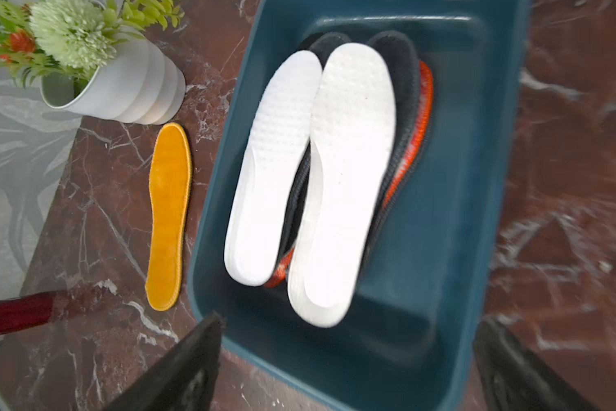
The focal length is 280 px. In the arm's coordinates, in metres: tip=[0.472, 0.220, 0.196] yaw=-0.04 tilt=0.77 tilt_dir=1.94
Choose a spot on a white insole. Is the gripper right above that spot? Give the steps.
White insole: at (278, 140)
Going straight down, the gripper lands at: (414, 272)
Gap right in the picture: about -0.126 m
Gap up in the picture: about 0.118 m
Picture right, in the arm's axes = (cos(yaw), sin(yaw)) = (cos(-0.04), sin(-0.04)) = (0.999, -0.040)
Picture up, in the arm's axes = (-sin(yaw), cos(yaw)) = (0.040, 0.999)
Move = gap right * picture right + gap up * picture up = -0.126 * (0.999, -0.040) + 0.118 * (0.040, 0.999) = (-0.121, 0.123) m
Target = tip + move = (0.472, 0.220) + (-0.121, 0.123) = (0.351, 0.343) m
Distance to move = sqrt((-0.121)^2 + 0.123^2) = 0.173 m
Lined up (within 0.02 m)? 0.173 >= 0.02, so no
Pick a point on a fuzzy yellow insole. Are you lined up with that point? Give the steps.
Fuzzy yellow insole: at (171, 164)
Going straight down, the gripper lands at: (414, 272)
Gap right in the picture: about -0.332 m
Gap up in the picture: about 0.121 m
Picture right, in the arm's axes = (cos(yaw), sin(yaw)) = (cos(-0.04), sin(-0.04)) = (0.999, -0.040)
Picture up, in the arm's axes = (-sin(yaw), cos(yaw)) = (0.040, 0.999)
Move = gap right * picture right + gap up * picture up = -0.332 * (0.999, -0.040) + 0.121 * (0.040, 0.999) = (-0.327, 0.134) m
Target = tip + move = (0.472, 0.220) + (-0.327, 0.134) = (0.145, 0.354) m
Distance to move = sqrt((-0.327)^2 + 0.134^2) = 0.353 m
Lined up (within 0.02 m)? 0.353 >= 0.02, so no
